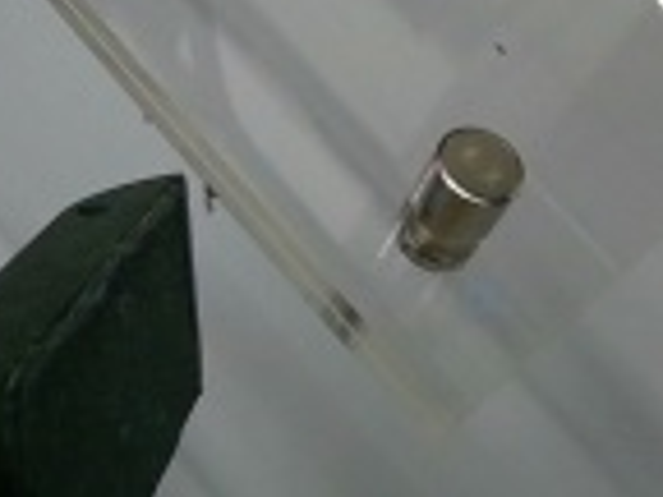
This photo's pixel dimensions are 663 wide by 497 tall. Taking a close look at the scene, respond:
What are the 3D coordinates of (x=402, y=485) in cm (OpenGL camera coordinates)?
(0.9, -2.9, -12.5)

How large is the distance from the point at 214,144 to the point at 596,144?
2.19 inches

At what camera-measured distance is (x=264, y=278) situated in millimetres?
133

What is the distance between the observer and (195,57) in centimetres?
14.6

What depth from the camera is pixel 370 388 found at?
0.423 ft

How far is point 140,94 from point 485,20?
53mm

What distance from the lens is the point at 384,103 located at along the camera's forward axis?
0.476 ft

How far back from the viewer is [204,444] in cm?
12.5

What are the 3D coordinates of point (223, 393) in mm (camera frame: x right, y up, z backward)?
(-13, -17, -127)

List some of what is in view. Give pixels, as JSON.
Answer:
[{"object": "small metal peg", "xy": [458, 195]}]

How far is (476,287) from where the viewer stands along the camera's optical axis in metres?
0.135

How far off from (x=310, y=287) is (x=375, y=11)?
46 mm

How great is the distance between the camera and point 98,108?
5.64 inches

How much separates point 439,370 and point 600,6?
0.222 ft

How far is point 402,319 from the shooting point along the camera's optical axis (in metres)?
0.133
